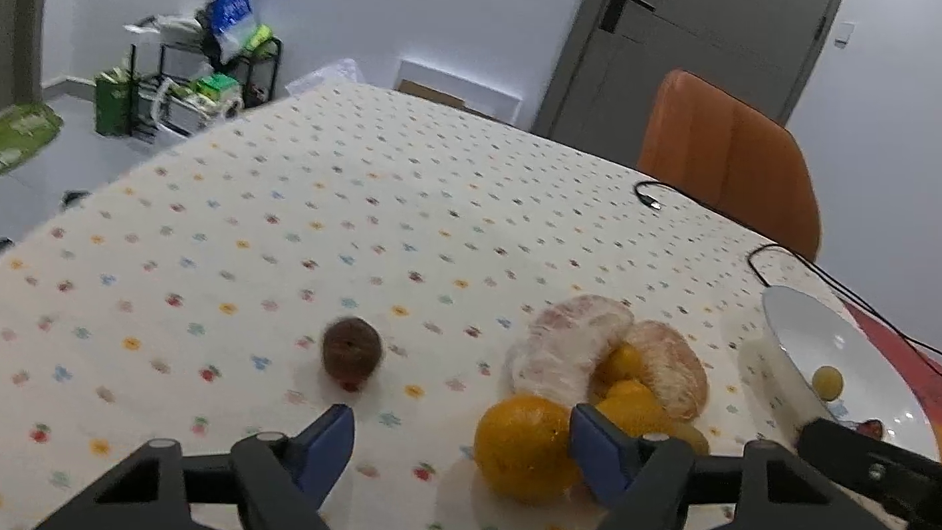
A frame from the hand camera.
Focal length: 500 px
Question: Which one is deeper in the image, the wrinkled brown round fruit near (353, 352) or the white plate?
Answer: the white plate

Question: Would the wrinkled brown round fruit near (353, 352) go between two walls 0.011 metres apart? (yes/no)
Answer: no

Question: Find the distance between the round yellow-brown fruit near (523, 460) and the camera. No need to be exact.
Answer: about 0.15 metres

